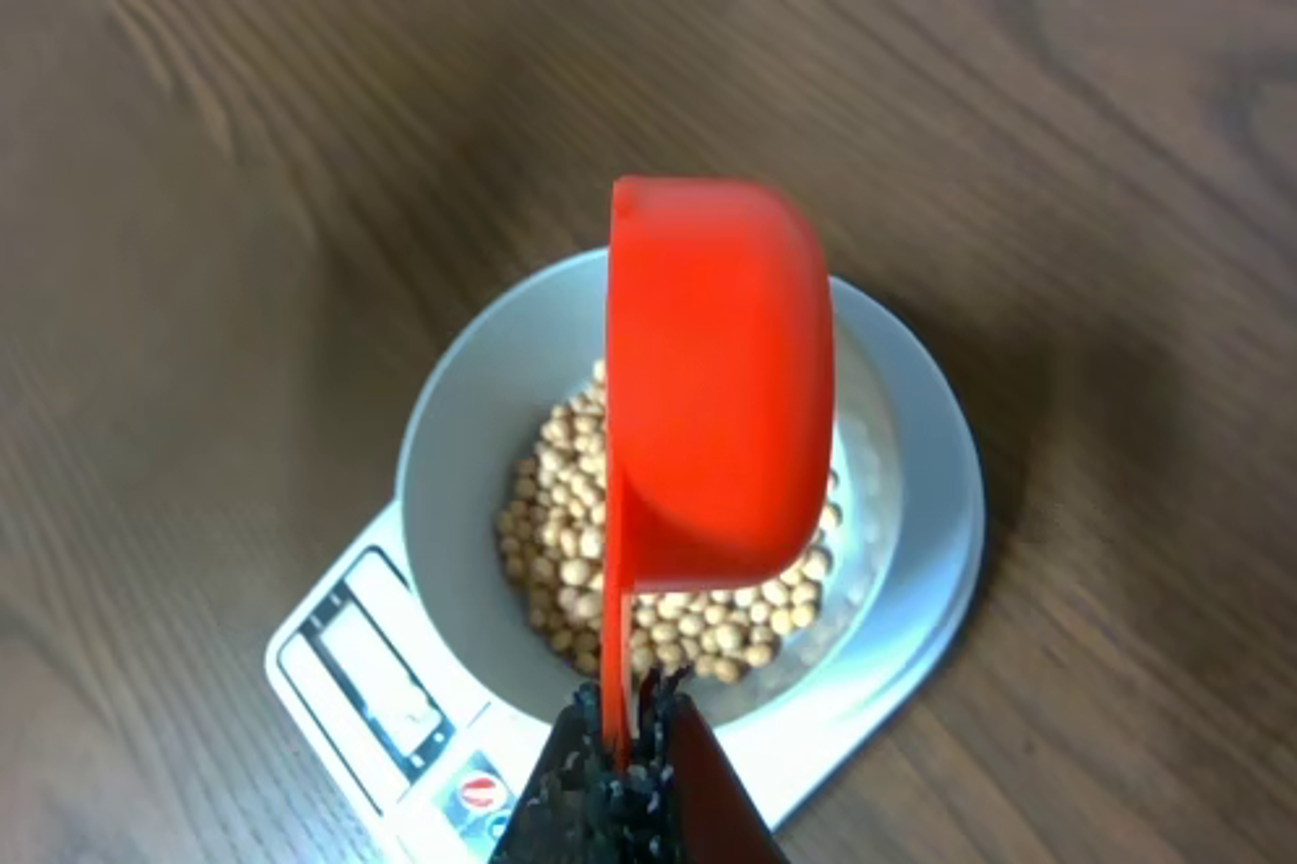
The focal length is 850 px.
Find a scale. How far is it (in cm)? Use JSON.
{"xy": [424, 745], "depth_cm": 26.2}
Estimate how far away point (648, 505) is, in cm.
9.6
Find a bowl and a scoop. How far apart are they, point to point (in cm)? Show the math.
Bowl: at (523, 353), depth ≈ 23.0 cm
Scoop: at (721, 311), depth ≈ 9.8 cm
Offset in the image plane ≈ 3.8 cm
Depth offset = 23.0 − 9.8 = 13.2 cm
Distance = √(offset in the image plane² + depth offset²) = √(3.8² + 13.2²) = 13.7 cm
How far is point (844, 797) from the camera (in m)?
0.243
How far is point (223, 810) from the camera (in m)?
0.294
